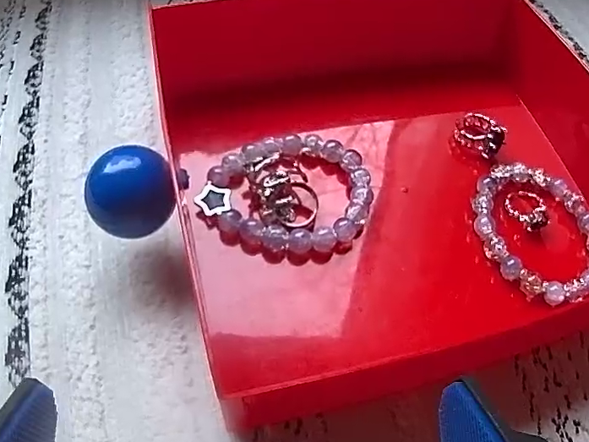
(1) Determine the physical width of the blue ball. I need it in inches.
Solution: 1.3 inches
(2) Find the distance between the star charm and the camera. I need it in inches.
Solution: 8.6 inches
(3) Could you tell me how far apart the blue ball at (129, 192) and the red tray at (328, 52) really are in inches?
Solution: 5.3 inches
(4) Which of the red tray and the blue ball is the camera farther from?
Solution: The red tray
